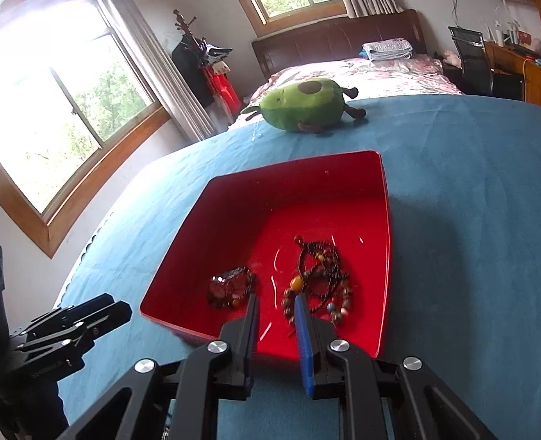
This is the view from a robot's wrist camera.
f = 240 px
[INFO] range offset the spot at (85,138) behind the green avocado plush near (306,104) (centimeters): 82.5
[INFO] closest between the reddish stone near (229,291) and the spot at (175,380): spot at (175,380)
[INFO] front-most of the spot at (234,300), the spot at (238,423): spot at (238,423)
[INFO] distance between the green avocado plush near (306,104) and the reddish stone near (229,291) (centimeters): 38.2
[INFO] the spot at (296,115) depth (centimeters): 46.6
